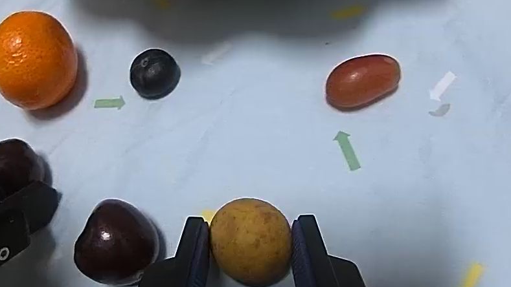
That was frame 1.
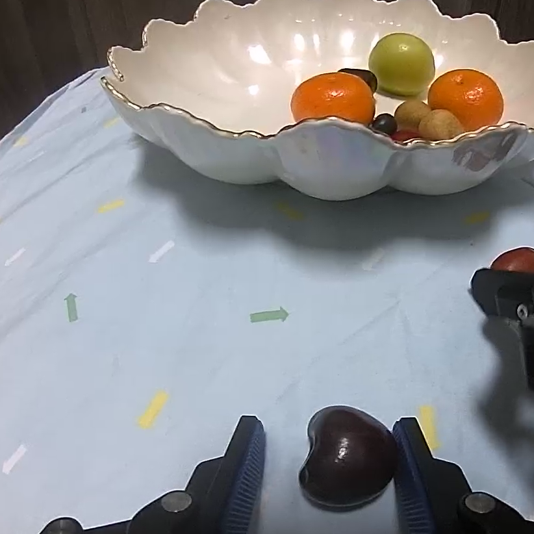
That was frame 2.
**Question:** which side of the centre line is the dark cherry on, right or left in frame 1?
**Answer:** left

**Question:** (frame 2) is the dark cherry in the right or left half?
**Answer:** right

